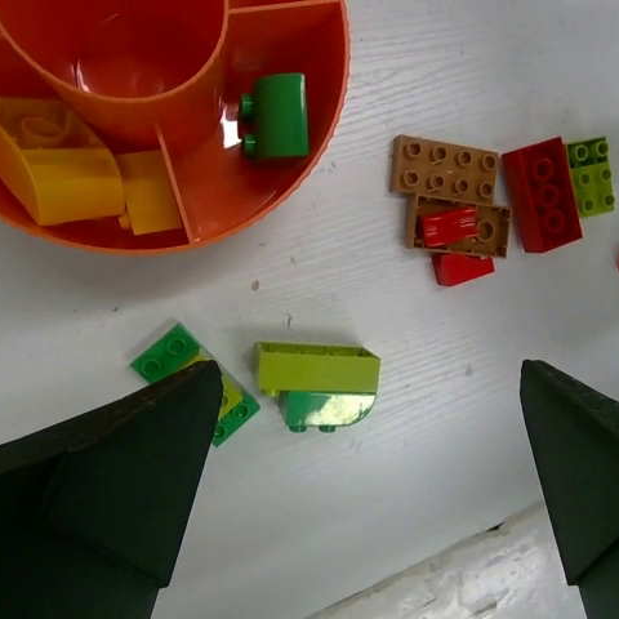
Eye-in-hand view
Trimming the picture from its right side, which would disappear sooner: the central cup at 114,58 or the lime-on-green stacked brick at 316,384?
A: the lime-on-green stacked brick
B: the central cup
A

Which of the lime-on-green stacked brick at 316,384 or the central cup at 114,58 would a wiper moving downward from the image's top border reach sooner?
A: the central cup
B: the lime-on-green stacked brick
A

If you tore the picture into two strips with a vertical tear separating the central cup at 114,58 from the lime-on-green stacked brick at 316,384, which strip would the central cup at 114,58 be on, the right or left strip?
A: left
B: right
A

